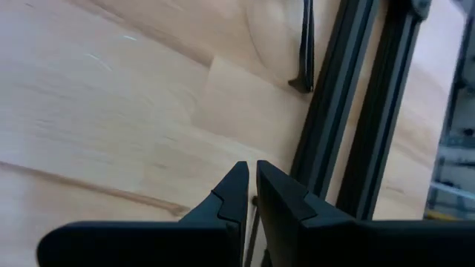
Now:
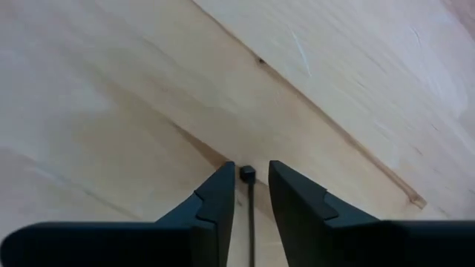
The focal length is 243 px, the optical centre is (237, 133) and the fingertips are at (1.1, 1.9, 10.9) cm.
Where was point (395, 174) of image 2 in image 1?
[140, 195]
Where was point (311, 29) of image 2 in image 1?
out of view
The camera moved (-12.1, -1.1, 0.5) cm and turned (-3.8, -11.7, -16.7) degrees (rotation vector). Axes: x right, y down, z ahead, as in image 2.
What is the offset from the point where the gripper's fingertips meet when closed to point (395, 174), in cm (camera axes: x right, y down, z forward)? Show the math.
In image 1: (140, 195)
Lens distortion: small
Without the rotation = (140, 195) rotated by (3.8, 11.7, 16.7) degrees = (184, 154)
Parallax in x = 184 - 395 = -211 px
Pixels from centre = 184 - 237 = -53 px
Depth = (focal length * move right - pixels from centre * move ahead) / parallax = (243 * (-12.1) - (-53) * 0.5) / (-211) = (-2940.3 - (-26.5)) / (-211) = -2913.8 / (-211) = 13.8 cm
Right of the camera = (x - centre x) * depth / focal length = (395 - 237) * 13.8 / 243 = 9.0 cm
Down from the camera = (y - centre y) * depth / focal length = (174 - 133) * 13.8 / 243 = 2.3 cm
Offset = (right, down, depth) - fingertips = (9.0, 2.3, 13.8) - (1.1, 1.9, 10.9) = (7.9, 0.4, 2.9) cm
Between the fingers? no
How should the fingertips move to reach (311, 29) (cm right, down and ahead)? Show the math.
In image 1: out of view, so can't triangulate
Estimated depth: about 11.0 cm
Right of the camera = (x - centre x) * depth / focal length = (311 - 237) * 11.0 / 243 = 3.3 cm
Down from the camera = (y - centre y) * depth / focal length = (29 - 133) * 11.0 / 243 = -4.7 cm
Offset = (right, down, depth) - fingertips = (3.3, -4.7, 11.0) - (1.1, 1.9, 10.9) = (2.2, -6.6, 0.1) cm
Between the fingers? no
